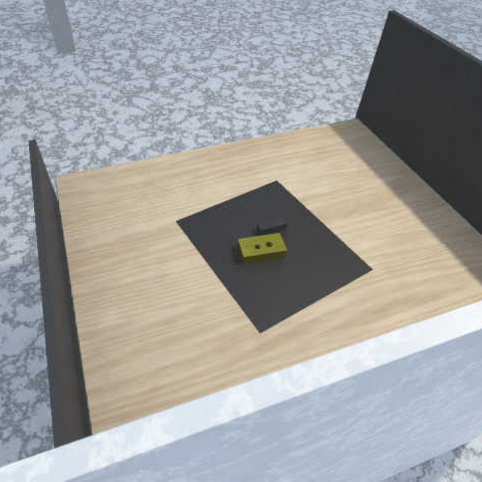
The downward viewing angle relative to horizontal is 48°.
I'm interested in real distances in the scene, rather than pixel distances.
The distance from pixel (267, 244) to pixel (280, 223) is 8.6 centimeters.
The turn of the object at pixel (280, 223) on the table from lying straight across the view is 24°.
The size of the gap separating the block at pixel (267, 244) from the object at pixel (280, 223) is 2.3 centimeters.
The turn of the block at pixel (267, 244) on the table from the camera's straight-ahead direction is 71°.
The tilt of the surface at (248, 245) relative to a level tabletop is 0°.
